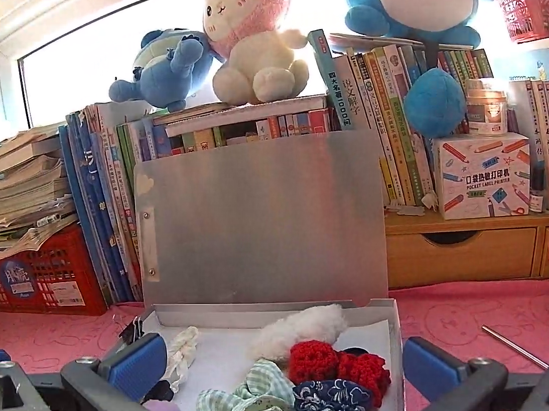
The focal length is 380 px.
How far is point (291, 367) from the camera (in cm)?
29.8
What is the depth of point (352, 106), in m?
0.443
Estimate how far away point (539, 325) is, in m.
0.339
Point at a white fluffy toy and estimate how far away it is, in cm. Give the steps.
Position in the image: (315, 323)
Edges: (249, 351), (344, 317)
Size in pixels = √((344 − 249)² + (351 − 317)²) = 101 px
True size ≈ 9.5 cm
Depth = focal length × true size / size in pixels = 380 × 9.5 / 101 = 35.7 cm
